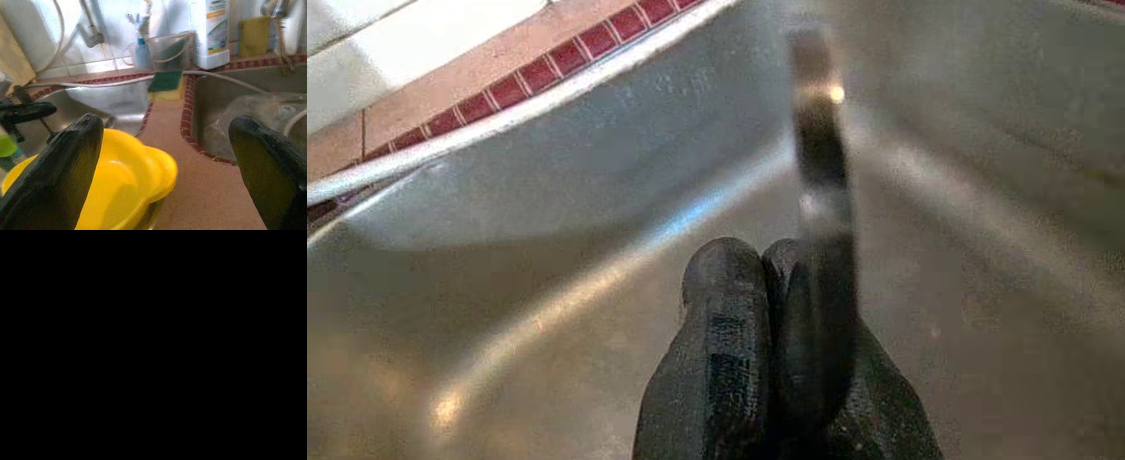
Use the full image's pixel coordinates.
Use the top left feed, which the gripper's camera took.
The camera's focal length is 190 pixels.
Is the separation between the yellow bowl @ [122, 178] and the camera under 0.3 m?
yes
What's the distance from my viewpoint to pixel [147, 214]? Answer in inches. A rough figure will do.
6 in
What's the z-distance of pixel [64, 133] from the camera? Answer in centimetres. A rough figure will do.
7 cm
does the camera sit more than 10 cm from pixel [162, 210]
yes
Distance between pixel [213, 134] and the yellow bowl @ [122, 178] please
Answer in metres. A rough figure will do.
0.26 m
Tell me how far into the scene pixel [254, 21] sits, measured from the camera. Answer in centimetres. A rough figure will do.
47 cm
